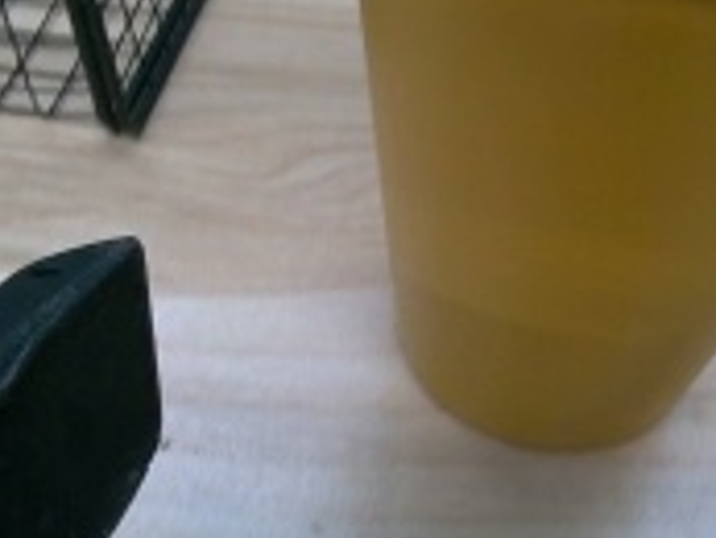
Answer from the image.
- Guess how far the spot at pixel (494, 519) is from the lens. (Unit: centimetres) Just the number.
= 15.2
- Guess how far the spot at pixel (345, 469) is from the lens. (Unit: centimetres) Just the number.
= 15.8
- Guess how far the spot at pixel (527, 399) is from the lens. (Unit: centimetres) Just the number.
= 14.3
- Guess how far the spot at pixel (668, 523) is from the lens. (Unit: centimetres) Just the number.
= 15.1
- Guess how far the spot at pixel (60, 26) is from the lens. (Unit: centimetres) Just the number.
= 23.2
